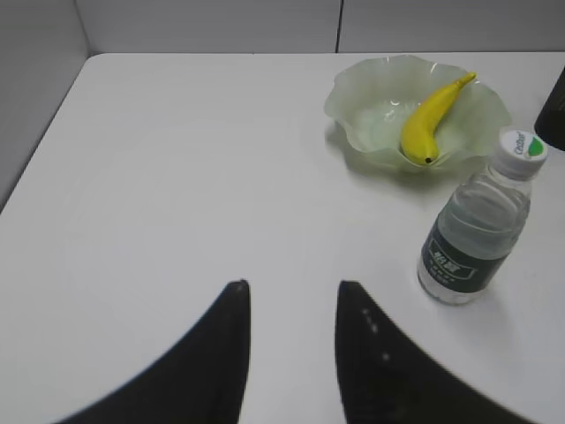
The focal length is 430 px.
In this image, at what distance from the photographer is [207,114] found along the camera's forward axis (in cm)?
58.7

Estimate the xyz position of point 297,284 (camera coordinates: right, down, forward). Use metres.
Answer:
(0.013, 0.083, 0.405)

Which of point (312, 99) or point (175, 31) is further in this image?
point (175, 31)

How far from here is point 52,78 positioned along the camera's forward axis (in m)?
0.576

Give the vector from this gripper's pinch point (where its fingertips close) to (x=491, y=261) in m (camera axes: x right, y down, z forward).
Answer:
(0.159, 0.016, 0.220)

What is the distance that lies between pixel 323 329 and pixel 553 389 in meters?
0.185

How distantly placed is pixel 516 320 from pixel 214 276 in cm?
27.2

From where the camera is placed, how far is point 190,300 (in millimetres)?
392

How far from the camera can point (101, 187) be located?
488mm

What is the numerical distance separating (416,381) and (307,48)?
0.684m

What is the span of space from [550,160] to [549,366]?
0.277m

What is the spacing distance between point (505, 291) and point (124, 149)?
445 mm

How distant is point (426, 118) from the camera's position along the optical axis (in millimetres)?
518

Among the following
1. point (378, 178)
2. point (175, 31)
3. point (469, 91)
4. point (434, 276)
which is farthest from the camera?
point (175, 31)

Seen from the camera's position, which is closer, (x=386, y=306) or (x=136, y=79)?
(x=386, y=306)

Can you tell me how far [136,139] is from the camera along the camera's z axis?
0.548 meters

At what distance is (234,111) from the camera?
1.943ft

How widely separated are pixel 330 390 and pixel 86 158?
381 millimetres

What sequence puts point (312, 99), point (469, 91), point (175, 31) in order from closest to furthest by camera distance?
point (469, 91) → point (312, 99) → point (175, 31)

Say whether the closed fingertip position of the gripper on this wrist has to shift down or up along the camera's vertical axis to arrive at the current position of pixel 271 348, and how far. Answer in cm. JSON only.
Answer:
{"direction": "down", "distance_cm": 9.2}

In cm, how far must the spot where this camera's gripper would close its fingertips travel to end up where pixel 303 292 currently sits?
28.5

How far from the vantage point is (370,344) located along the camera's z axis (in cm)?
8.5

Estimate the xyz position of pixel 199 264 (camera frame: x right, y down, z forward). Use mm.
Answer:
(-81, 66, 419)

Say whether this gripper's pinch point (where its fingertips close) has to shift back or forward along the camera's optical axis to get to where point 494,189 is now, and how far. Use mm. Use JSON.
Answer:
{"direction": "forward", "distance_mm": 187}

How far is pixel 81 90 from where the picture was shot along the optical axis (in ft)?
2.035

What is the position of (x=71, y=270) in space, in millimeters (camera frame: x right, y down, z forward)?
(-198, 70, 412)

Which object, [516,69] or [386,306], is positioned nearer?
[386,306]
